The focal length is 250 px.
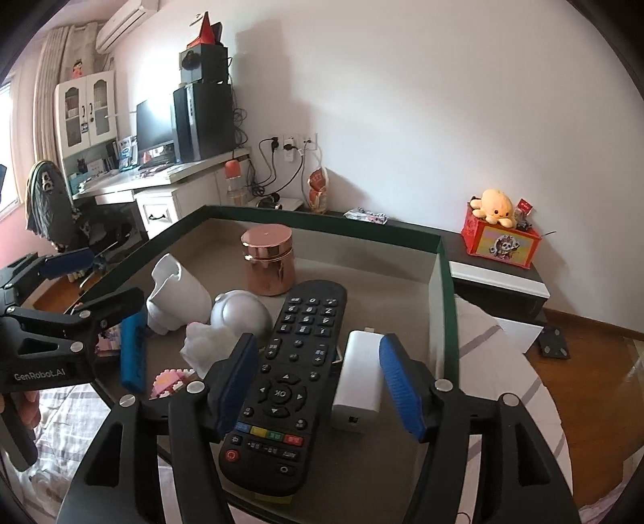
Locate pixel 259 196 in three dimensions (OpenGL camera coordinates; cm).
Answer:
(-29.6, 40.9, -121.0)

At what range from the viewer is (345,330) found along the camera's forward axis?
0.192m

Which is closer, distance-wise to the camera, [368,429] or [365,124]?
[368,429]

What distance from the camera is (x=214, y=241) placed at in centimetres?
29.8

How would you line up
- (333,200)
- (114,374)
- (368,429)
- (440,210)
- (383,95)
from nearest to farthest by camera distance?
(368,429)
(114,374)
(383,95)
(440,210)
(333,200)

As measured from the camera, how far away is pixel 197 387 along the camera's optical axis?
71mm

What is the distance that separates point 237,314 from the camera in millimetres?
149

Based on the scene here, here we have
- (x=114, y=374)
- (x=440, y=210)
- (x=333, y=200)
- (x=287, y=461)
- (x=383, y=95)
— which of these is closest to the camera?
(x=287, y=461)

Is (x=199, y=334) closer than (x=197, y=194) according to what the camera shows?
Yes

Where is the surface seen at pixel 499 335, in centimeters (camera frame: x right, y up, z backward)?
(16.3, -5.3, -17.4)

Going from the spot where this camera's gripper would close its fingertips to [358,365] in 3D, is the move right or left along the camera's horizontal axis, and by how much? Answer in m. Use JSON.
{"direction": "right", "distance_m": 0.020}

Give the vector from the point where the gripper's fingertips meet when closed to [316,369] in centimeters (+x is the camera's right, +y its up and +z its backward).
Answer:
(-0.2, -1.5, -0.1)

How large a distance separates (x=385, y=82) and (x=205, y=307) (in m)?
1.087

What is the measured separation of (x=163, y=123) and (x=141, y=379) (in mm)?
1547

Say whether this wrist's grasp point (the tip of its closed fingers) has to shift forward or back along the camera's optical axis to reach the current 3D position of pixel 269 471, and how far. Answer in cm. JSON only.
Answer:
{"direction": "back", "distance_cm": 4.5}

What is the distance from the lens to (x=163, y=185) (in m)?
0.813

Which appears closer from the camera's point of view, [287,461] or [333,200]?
[287,461]

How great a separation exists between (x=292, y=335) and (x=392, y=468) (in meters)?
0.103

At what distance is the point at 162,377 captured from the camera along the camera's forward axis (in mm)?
133

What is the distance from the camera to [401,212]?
109.1 cm

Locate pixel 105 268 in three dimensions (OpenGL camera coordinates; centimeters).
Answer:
(-157.8, 5.9, -134.5)

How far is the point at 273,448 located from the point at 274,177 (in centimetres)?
125.3

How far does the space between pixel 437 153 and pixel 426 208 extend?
0.261 meters

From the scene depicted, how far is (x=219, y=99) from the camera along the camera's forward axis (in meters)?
0.865

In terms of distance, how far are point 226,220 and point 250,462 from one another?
0.258 meters

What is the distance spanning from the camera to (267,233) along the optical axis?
21.4cm

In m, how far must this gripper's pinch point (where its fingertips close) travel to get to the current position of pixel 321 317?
0.031
